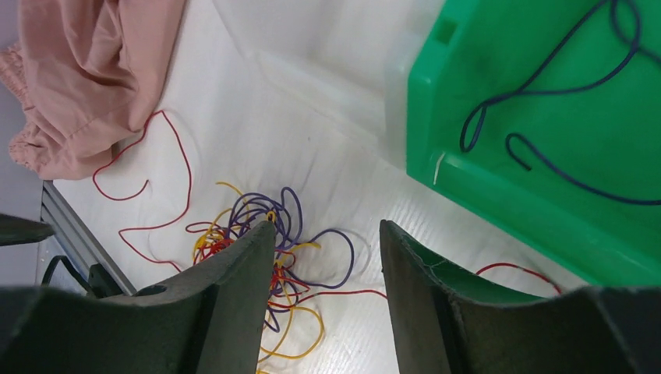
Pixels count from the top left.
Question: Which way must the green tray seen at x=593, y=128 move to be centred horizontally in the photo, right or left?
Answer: left

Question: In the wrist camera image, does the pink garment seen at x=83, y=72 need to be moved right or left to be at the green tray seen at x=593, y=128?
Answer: right

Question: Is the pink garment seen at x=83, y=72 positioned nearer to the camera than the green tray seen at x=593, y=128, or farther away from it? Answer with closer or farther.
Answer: farther

